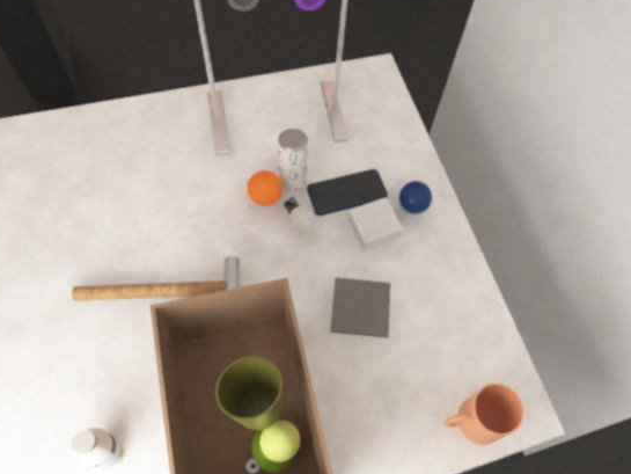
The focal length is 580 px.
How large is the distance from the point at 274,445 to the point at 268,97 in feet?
2.436

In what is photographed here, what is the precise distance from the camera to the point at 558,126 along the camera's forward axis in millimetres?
1070

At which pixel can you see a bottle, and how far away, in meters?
(97, 449), 0.820 meters

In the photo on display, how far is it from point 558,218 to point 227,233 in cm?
66.2

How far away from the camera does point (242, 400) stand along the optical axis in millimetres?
846

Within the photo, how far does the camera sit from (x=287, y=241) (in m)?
1.094

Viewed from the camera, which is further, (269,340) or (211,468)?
(269,340)

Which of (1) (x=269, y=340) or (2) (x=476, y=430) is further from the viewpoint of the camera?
(1) (x=269, y=340)

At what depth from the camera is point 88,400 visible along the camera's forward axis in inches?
37.38

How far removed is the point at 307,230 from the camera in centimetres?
107.2

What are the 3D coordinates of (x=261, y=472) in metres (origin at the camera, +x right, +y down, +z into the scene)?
(-0.084, 0.366, 0.901)

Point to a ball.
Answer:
(280, 440)

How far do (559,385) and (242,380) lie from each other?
819mm

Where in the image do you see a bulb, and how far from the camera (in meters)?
(300, 217), 1.069 meters

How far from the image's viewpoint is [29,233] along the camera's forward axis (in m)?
1.084

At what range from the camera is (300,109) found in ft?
4.076

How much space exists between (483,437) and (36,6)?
67.81 inches

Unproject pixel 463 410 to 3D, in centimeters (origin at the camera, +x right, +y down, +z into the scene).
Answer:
(24.1, 28.2, 91.5)

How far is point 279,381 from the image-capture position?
78.3 cm
